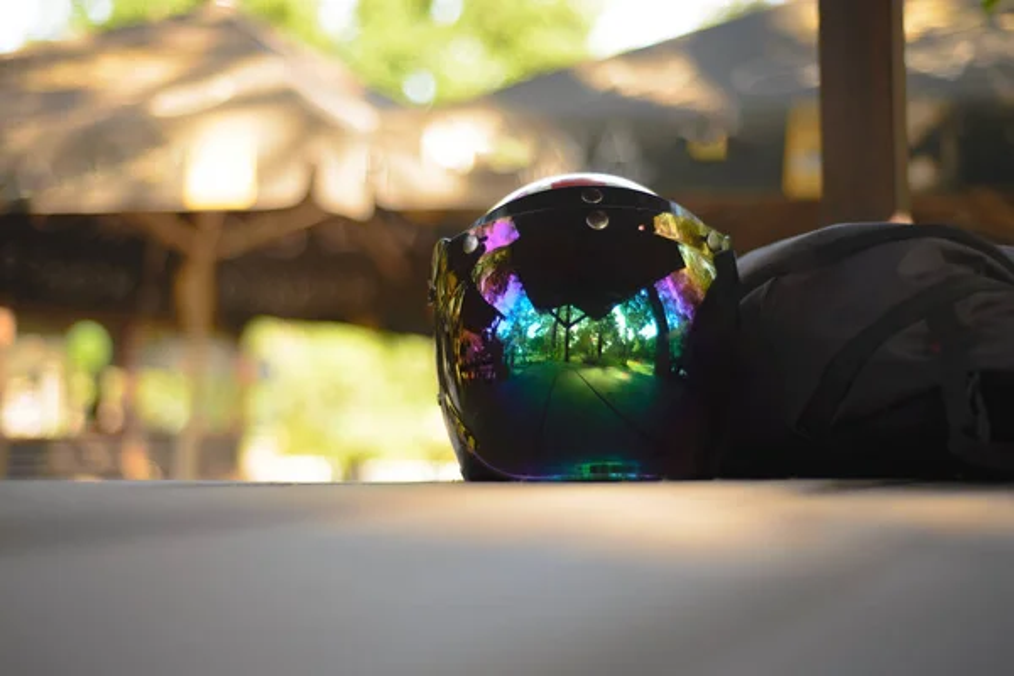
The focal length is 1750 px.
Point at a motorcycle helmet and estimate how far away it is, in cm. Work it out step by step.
Location: (585, 337)
Endpoints: (521, 479), (646, 188)
Size in the image = sqrt((646 - 521)^2 + (479 - 188)^2) = 317 px
True size ≈ 25.0 cm
Distance from the camera = focal length * true size / size in the image = 1750 * 25.0 / 317 = 138.0 cm
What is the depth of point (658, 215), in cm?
139.7
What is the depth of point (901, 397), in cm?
136.9
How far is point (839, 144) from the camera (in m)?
1.786
